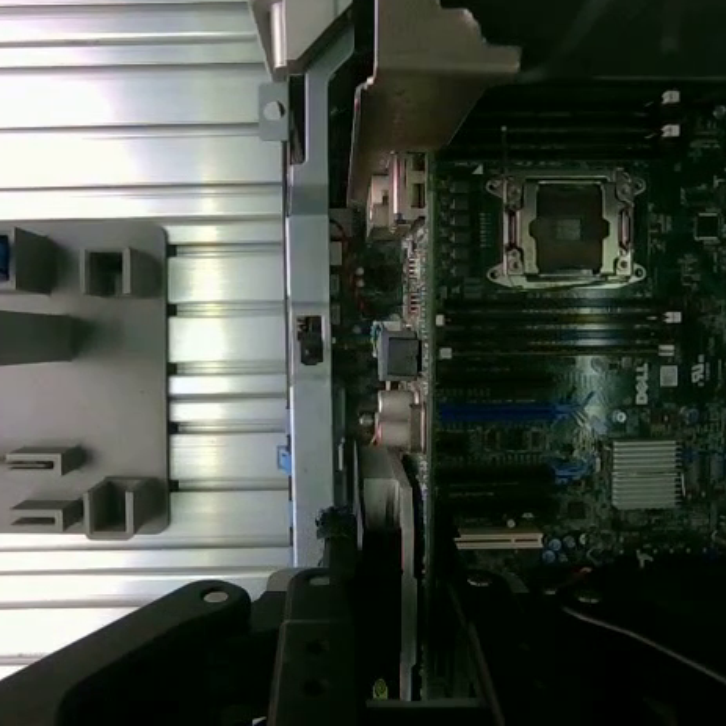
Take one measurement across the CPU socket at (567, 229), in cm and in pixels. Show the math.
Actual size ≈ 8.3 cm
Edges: (502, 229), (631, 229)
Size in the image = 631 − 502 = 129 px
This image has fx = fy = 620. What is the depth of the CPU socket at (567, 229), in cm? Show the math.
Distance = focal length × actual size / size in the image = 620 × 8.3 / 129 = 39.9 cm
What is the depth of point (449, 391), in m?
0.397
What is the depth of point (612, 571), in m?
0.390
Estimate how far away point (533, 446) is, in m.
0.401
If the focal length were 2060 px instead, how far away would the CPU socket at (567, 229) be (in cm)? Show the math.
Distance = focal length × actual size / size in the image = 2060 × 8.3 / 129 = 132.5 cm
